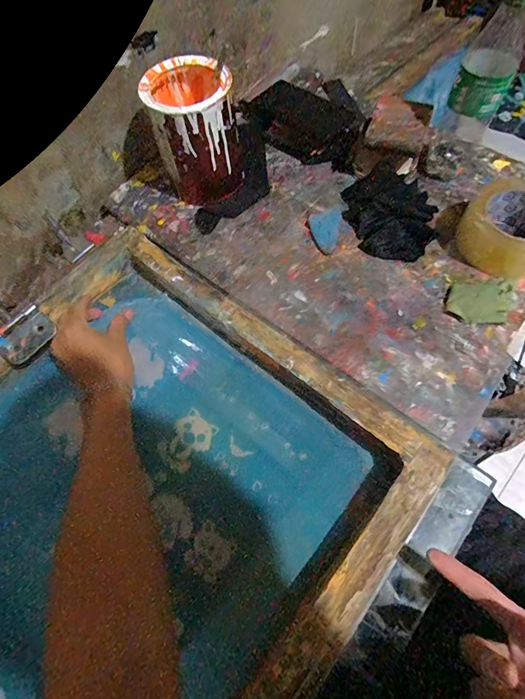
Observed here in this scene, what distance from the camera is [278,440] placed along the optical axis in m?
0.388

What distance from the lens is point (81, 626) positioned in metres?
0.298

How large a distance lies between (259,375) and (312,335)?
3.19 inches

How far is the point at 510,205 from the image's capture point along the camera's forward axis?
45.9 cm

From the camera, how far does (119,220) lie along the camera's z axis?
539mm

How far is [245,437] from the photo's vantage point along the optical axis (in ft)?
1.281

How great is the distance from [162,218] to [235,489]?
37.5cm

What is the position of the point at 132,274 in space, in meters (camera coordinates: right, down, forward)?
(-0.167, -0.097, 0.482)

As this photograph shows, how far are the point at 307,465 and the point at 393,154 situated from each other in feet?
1.325

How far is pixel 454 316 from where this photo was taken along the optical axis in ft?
1.403

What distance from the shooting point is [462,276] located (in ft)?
1.494

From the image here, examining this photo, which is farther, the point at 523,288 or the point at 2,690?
the point at 523,288

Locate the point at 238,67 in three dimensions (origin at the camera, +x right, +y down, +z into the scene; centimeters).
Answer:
(-3.9, -45.7, 60.4)

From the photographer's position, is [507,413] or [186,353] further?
[507,413]

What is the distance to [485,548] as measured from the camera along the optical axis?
377 mm

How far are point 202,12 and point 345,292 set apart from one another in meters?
0.421

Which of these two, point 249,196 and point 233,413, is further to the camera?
point 249,196

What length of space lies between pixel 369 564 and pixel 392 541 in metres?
0.026

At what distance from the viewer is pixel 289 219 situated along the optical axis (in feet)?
1.676

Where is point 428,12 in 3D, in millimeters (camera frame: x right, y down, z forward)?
(342, -696, 771)

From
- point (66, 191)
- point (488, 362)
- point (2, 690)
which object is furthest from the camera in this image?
point (66, 191)

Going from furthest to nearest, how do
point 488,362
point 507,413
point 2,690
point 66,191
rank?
point 507,413 > point 66,191 > point 488,362 > point 2,690

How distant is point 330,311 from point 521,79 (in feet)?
4.467
